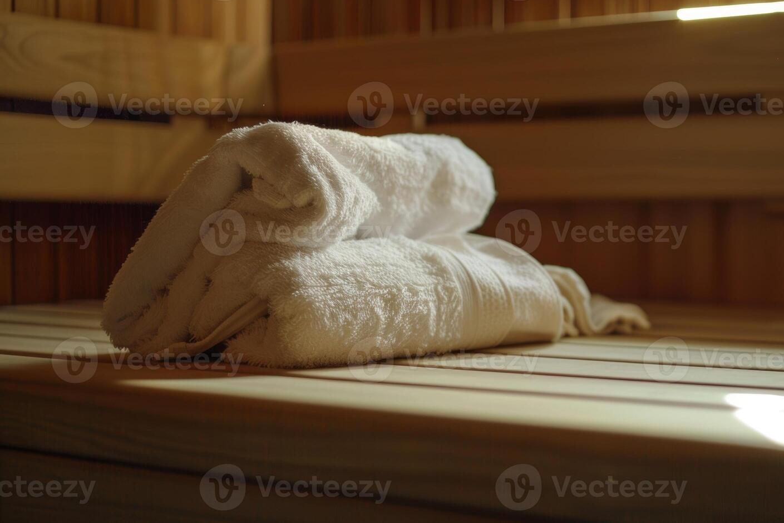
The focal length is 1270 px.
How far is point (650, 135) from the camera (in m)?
1.43
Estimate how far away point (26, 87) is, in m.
1.36
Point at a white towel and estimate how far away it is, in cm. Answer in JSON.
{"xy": [340, 256], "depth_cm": 99.9}
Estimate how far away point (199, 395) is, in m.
0.88
